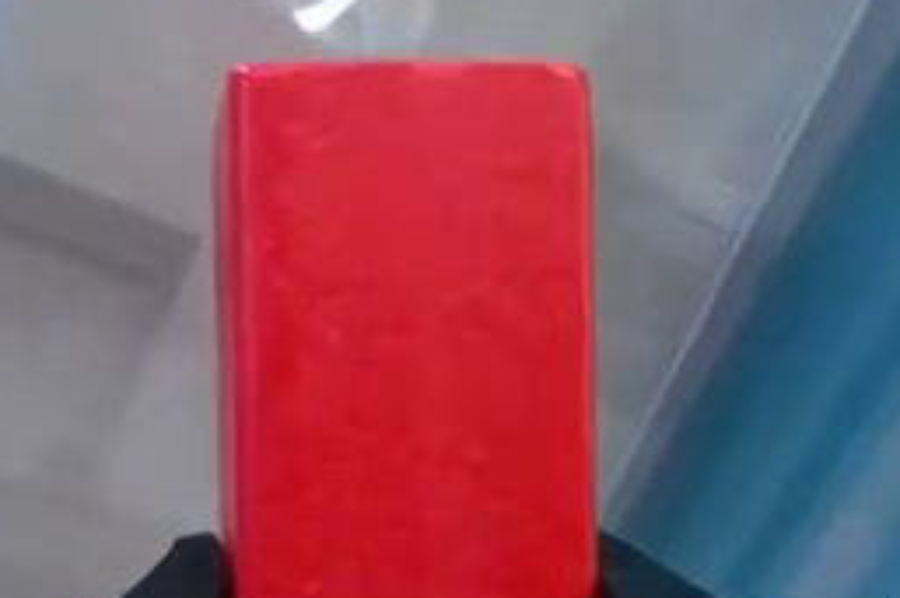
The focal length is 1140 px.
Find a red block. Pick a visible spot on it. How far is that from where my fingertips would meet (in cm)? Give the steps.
Where the fingertips would meet: pixel (392, 581), depth ≈ 10.9 cm
Red block: pixel (400, 162), depth ≈ 9.0 cm
Forward = object depth - fingertip depth = 9.0 - 10.9 = -1.9 cm
Right of the fingertips ≈ -0.1 cm
Down from the fingertips ≈ -3.6 cm
Straight-line distance = √(forward² + right² + down²) = √((-1.9)² + (-0.1)² + (-3.6)²) = 4.1 cm
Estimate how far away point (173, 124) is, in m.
0.153
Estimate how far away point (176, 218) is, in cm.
15.8
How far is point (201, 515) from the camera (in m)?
0.175
